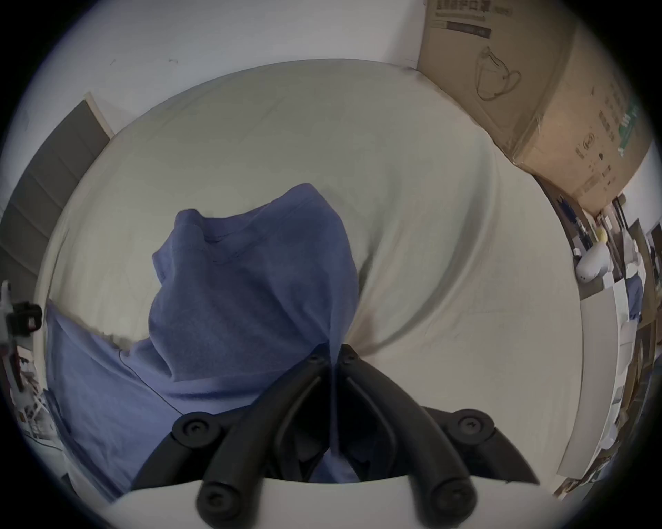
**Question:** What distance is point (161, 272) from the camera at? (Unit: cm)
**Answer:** 11.9 cm

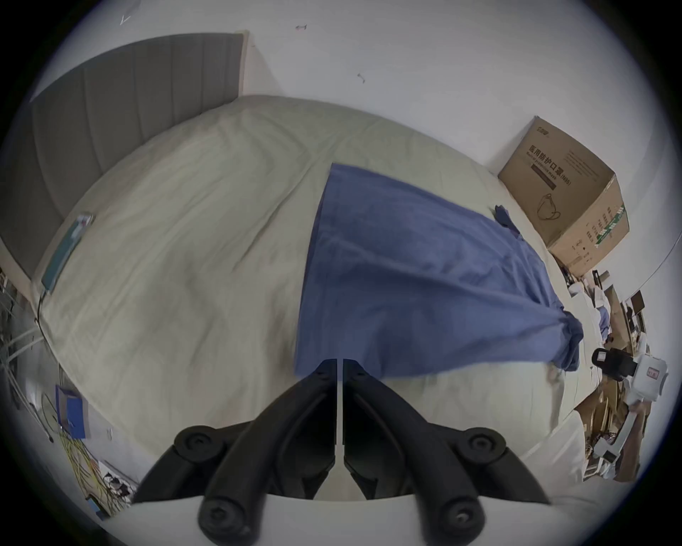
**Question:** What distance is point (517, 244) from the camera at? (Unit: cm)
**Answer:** 37.2 cm

